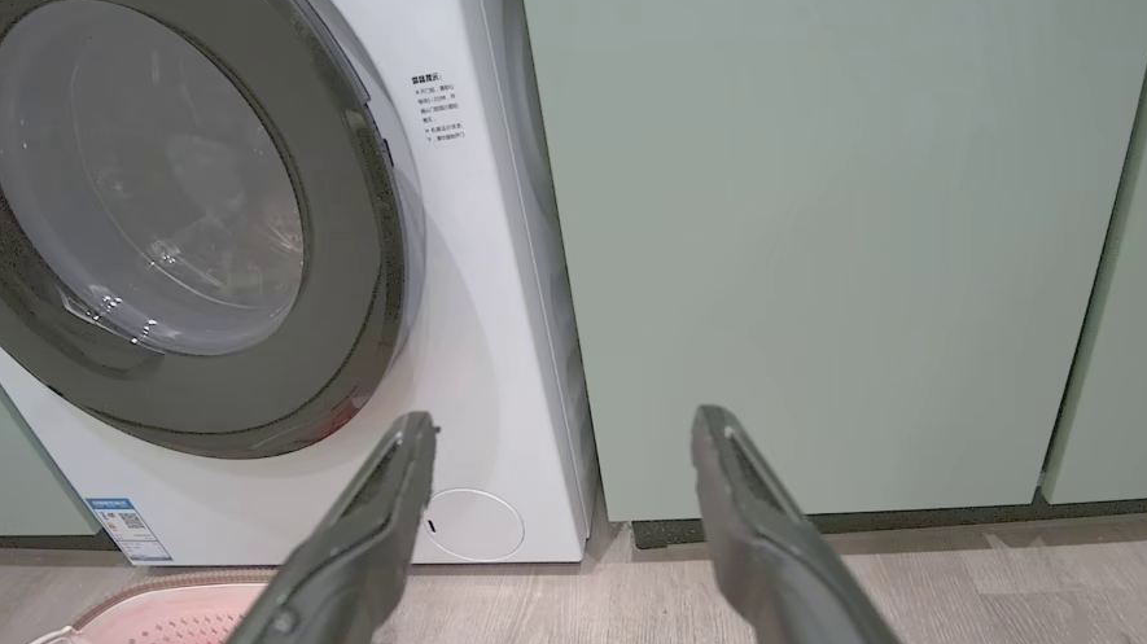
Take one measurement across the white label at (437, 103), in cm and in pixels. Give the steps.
Real size ≈ 5.0 cm
Endpoints: (431, 73), (445, 143)
Apparent size = sqrt((445 - 431)^2 + (143 - 73)^2) = 71 px
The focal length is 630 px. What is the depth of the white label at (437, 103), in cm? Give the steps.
Distance = focal length * real size / apparent size = 630 * 5.0 / 71 = 44.4 cm
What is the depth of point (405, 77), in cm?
45.8
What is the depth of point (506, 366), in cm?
57.9
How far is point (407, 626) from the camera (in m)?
0.703
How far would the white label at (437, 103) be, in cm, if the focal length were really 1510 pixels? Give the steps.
Distance = focal length * real size / apparent size = 1510 * 5.0 / 71 = 106.3 cm
